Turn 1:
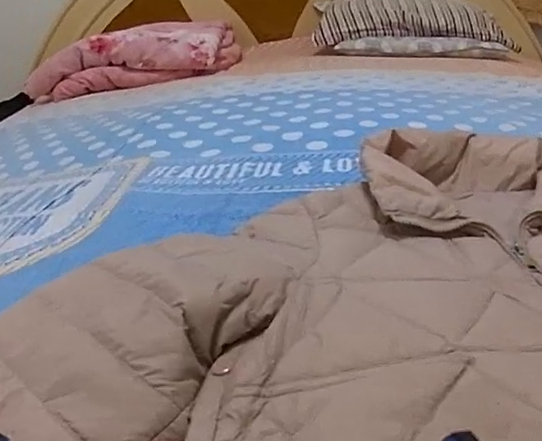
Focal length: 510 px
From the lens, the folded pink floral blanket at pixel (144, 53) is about 1.21m away.
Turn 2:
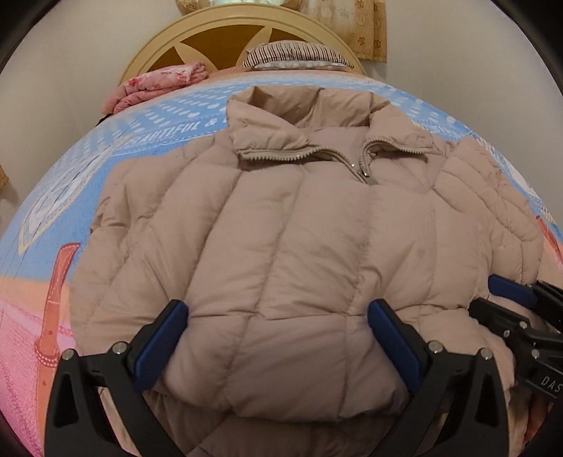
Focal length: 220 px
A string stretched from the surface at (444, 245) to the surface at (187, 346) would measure 0.17m.
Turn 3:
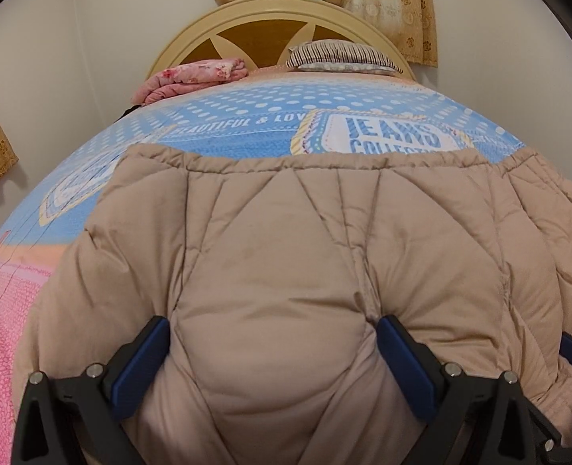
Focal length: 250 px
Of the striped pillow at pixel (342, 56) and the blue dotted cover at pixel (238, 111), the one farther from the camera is the striped pillow.
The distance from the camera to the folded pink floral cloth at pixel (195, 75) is 0.89m.
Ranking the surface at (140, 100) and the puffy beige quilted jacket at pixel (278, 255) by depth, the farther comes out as the surface at (140, 100).
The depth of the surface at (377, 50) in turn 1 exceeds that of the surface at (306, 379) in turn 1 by 1.09m.
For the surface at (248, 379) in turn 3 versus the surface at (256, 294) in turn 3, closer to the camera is the surface at (248, 379) in turn 3.
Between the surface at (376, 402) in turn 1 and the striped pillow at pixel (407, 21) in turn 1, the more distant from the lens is the striped pillow at pixel (407, 21) in turn 1.
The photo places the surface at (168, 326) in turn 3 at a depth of 0.09m.
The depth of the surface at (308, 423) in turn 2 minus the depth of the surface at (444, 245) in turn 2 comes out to -0.04m.
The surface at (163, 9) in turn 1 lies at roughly 1.63m from the camera.
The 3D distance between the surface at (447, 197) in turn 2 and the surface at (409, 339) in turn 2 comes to 0.15m.
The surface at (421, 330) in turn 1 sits 0.28m from the camera.
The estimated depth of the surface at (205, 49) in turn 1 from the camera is 1.23m.
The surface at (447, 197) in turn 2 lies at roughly 0.15m from the camera.
